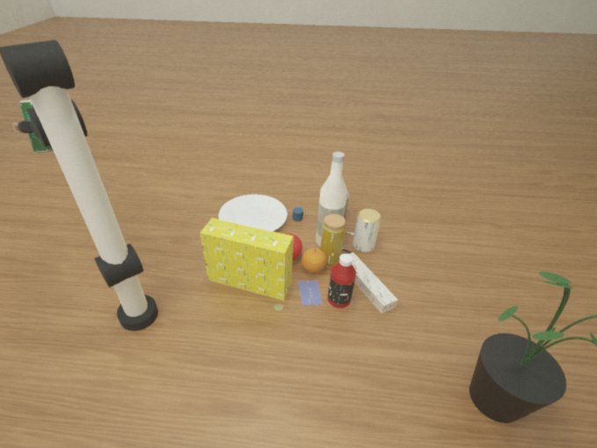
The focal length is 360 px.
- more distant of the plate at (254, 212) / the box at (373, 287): The plate
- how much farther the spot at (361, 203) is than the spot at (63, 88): 755 mm
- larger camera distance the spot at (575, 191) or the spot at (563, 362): The spot at (575, 191)
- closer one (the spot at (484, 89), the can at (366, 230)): The can at (366, 230)
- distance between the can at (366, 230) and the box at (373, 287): 177 mm
